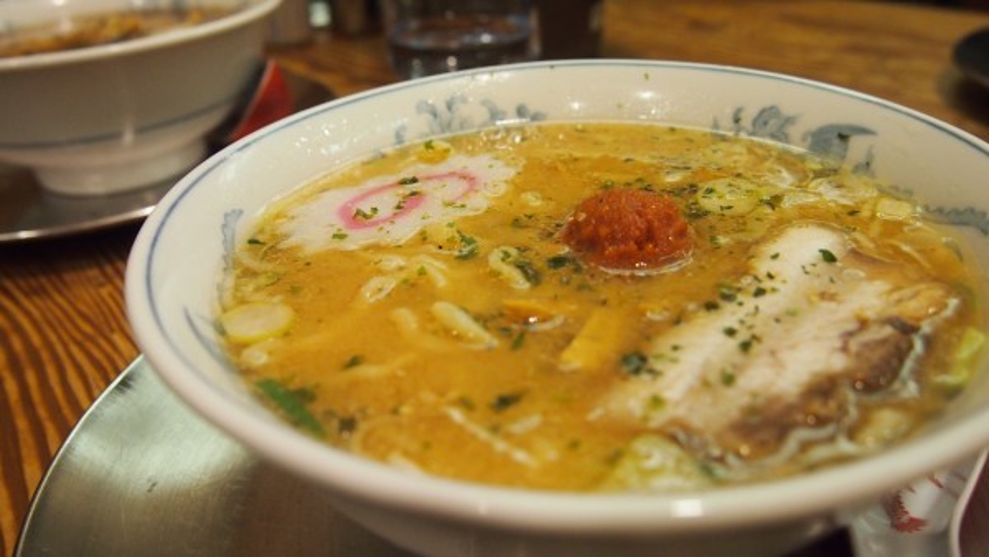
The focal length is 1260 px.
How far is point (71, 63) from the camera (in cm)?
39.3
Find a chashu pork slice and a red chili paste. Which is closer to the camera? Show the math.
Chashu pork slice: pixel (783, 346), depth: about 26.8 cm
Red chili paste: pixel (628, 231), depth: about 30.0 cm
Compare the depths: 26.8 < 30.0
Closer to the camera: chashu pork slice
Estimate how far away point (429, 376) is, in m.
0.268
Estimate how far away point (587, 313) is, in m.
0.287
